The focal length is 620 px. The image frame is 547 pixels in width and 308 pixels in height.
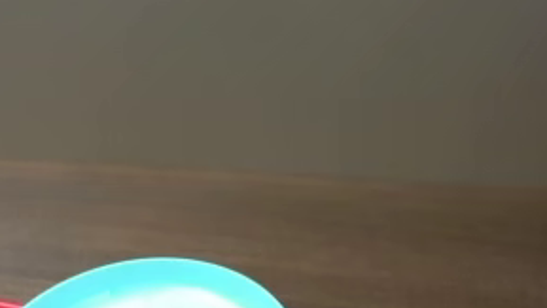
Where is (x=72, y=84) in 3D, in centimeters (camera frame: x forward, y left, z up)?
(64.6, 21.7, 7.6)

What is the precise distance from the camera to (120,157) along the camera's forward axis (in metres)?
0.671

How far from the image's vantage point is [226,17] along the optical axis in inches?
23.39

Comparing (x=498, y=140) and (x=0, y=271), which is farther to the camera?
(x=498, y=140)

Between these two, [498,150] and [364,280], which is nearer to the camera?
[364,280]

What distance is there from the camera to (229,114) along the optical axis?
0.631 metres

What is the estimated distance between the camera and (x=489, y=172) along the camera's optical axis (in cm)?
61.1

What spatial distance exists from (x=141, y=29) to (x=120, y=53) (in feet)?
0.119

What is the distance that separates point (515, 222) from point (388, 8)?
0.215 metres

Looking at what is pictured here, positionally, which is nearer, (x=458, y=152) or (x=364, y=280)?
(x=364, y=280)

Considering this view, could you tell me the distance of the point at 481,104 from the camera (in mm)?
588

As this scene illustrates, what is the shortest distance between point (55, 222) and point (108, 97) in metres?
0.158

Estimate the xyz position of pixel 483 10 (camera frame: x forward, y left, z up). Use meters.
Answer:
(0.557, -0.176, 0.121)

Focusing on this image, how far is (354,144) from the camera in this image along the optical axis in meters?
0.622

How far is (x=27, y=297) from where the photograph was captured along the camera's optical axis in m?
0.436

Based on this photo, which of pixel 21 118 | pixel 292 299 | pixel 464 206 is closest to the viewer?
pixel 292 299

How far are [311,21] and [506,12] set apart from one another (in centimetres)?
16.4

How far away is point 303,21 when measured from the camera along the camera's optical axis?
585 millimetres

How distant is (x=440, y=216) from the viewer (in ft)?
1.830

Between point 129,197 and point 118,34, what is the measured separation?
16.6cm

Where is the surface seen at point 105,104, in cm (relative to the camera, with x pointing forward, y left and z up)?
(65.0, 18.2, 5.3)

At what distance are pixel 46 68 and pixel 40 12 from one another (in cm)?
6.0

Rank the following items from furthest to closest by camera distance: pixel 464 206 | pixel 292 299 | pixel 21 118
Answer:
pixel 21 118, pixel 464 206, pixel 292 299
